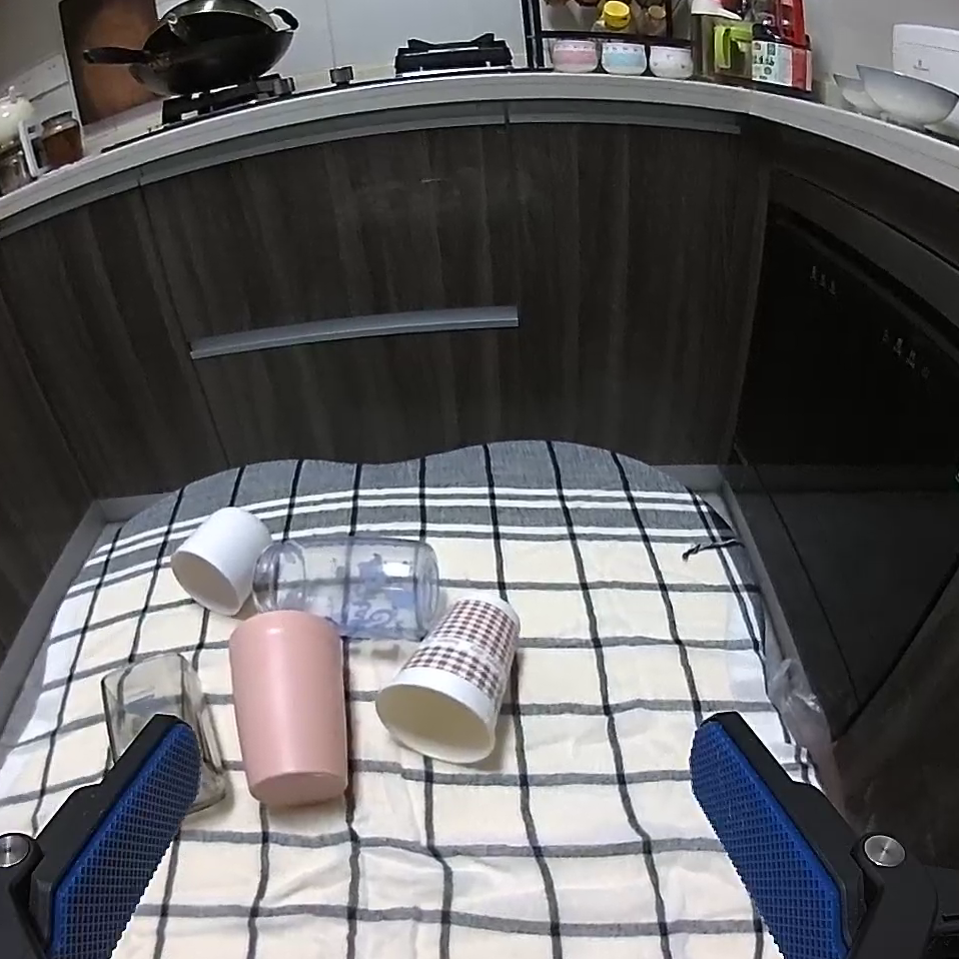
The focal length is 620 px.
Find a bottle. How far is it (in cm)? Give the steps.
Location: (376, 587)
Opposite edges: (253, 582), (439, 589)
Apparent span = √((439 - 253)² + (589 - 582)²) = 186 px
Actual span ≈ 13.3 cm
Depth = focal length × actual span / apparent span = 620 × 13.3 / 186 = 44.3 cm
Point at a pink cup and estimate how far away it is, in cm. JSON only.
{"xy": [282, 655], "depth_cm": 36.1}
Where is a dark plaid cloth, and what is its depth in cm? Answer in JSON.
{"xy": [522, 953], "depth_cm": 27.8}
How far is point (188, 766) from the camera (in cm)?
10.5
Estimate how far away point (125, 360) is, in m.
1.054
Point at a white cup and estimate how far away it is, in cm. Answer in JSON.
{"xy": [215, 565], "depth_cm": 43.5}
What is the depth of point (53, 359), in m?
1.041
